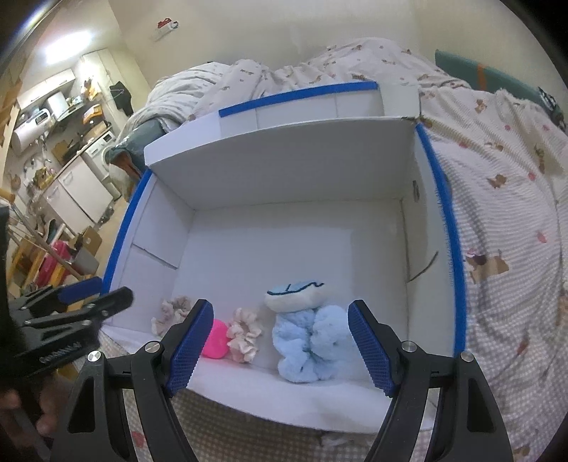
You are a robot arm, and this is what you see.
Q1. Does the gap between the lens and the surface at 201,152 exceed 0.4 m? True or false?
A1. false

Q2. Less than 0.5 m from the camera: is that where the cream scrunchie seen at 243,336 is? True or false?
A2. true

